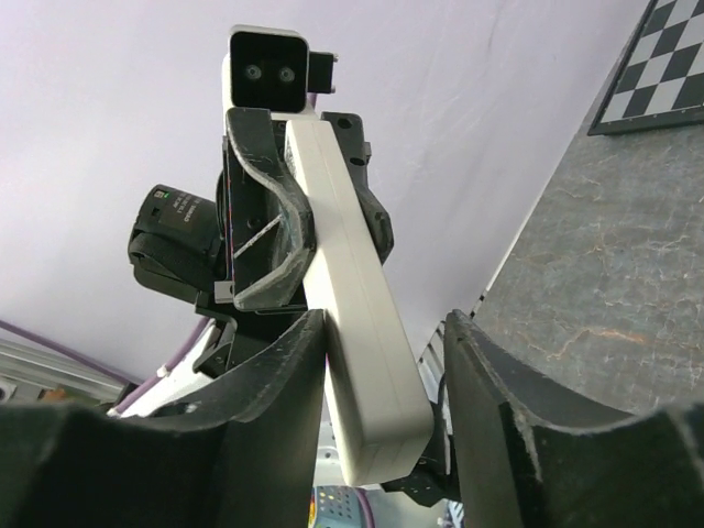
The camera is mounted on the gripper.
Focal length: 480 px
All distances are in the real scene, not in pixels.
As the crow flies, the point at [48, 453] to the point at [112, 56] is seventy-one centimetres.
Measured in 3D, the distance from the point at [674, 279] to the point at [351, 429] is thirty-eight centimetres.
distance from the point at [466, 284] to the point at [479, 178] is roughly seventeen centimetres
The point at [351, 429] sits twelve centimetres from the camera.
The range from the camera to the point at [479, 178] is seventy-one centimetres.
The estimated depth of the point at [112, 56] from the camera is sixty-three centimetres.
